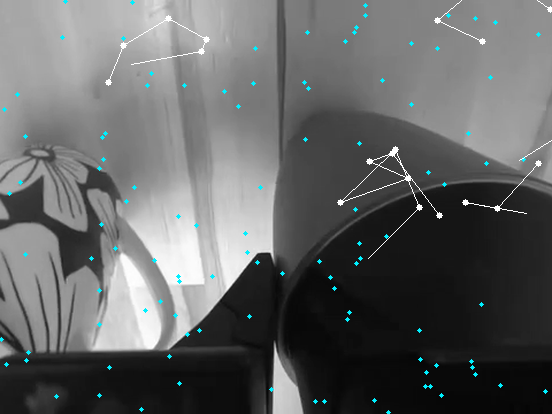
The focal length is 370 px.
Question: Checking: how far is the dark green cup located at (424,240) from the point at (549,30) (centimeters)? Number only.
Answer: 10.4

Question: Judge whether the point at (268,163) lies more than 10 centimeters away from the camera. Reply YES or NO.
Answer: YES.

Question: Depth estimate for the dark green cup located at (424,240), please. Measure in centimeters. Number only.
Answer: 14.6

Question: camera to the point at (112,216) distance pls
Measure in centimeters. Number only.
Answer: 15.2

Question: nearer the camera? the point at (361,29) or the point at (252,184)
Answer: point at (361,29)

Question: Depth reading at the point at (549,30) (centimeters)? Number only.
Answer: 16.1

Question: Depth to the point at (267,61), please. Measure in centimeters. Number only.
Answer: 15.7

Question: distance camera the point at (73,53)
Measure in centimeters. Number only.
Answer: 14.8

